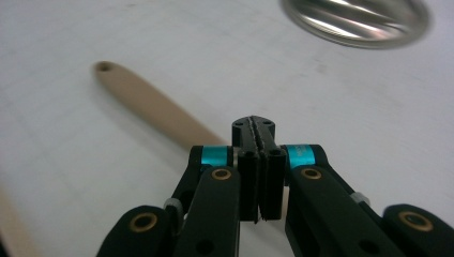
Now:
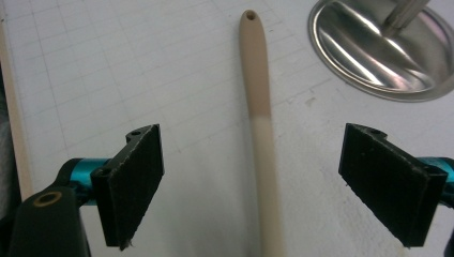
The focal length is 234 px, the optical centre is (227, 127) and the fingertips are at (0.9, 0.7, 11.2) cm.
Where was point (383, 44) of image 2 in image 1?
[354, 10]
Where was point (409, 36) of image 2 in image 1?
[374, 0]
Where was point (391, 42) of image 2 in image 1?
[359, 7]
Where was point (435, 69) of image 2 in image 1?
[405, 18]
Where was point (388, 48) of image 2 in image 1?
[360, 12]
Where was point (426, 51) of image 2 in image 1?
[392, 8]
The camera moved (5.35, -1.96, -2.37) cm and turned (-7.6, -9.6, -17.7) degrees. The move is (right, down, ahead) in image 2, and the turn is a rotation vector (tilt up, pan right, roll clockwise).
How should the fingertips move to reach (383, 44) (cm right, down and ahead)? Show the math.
Same point in image 1: (354, 10)
Lens distortion: small
Corrected for the turn = (354, 10) rotated by (7.6, 9.6, 17.7) degrees = (466, 11)
Shift in x = 466 − 383 = 83 px
Pixels from centre = 466 − 227 = 239 px
Depth = (focal length × move right − pixels from centre × move ahead) / shift = (234 × 5.35 − 239 × (-2.37)) / 83 = (1251.9 − (-566.43)) / 83 = 1818.33 / 83 = 21.9 cm
Right of the camera ≈ 14.8 cm
Down from the camera ≈ -7.9 cm
Offset = (right, down, depth) − fingertips = (14.8, -7.9, 21.9) − (0.9, 0.7, 11.2) = (13.9, -8.6, 10.7) cm
Between the fingers? no
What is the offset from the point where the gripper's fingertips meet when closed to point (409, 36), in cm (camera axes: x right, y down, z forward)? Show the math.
Same point in image 1: (374, 0)
Lens distortion: small
Corrected for the turn = (374, 0) rotated by (7.6, 9.6, 17.7) degrees = (498, 5)
Shift in x = 498 − 409 = 89 px
Pixels from centre = 498 − 227 = 271 px
Depth = (focal length × move right − pixels from centre × move ahead) / shift = (234 × 5.35 − 271 × (-2.37)) / 89 = (1251.9 − (-642.27)) / 89 = 1894.17 / 89 = 21.3 cm
Right of the camera ≈ 16.8 cm
Down from the camera ≈ -8.4 cm
Offset = (right, down, depth) − fingertips = (16.8, -8.4, 21.3) − (0.9, 0.7, 11.2) = (15.9, -9.1, 10.1) cm
Between the fingers? no
